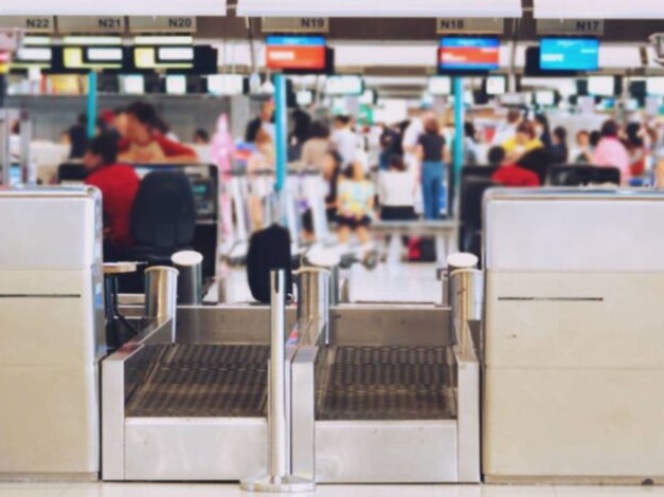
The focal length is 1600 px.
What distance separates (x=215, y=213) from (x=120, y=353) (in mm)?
7901

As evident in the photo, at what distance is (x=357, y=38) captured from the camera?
64.4ft

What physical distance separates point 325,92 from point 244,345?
15.5 meters

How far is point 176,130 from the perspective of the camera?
1296 inches

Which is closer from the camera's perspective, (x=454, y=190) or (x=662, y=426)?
(x=662, y=426)

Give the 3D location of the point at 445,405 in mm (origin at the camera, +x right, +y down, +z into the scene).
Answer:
(532, 739, 7514)

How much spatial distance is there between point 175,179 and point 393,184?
9.01 meters

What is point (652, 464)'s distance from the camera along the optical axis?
7124mm

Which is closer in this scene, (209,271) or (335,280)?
(335,280)

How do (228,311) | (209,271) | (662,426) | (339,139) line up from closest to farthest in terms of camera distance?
(662,426) → (228,311) → (209,271) → (339,139)

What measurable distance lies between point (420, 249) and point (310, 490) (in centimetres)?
1443

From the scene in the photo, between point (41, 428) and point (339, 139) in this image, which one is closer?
point (41, 428)

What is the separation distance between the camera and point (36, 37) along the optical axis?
20390 millimetres

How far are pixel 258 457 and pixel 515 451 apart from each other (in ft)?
3.78

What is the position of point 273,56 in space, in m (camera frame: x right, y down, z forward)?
(-0.65, -2.15, 17.88)

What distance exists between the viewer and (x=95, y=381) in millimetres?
7209

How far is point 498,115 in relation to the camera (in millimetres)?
21230

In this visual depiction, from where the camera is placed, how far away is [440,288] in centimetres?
1709

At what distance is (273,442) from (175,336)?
2544mm

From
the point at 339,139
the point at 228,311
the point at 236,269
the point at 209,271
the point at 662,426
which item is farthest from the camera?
the point at 339,139

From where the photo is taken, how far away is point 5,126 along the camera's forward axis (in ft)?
57.5

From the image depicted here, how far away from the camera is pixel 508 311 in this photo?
7081 millimetres

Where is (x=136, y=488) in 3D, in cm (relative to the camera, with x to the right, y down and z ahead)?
(-87, 107, 711)
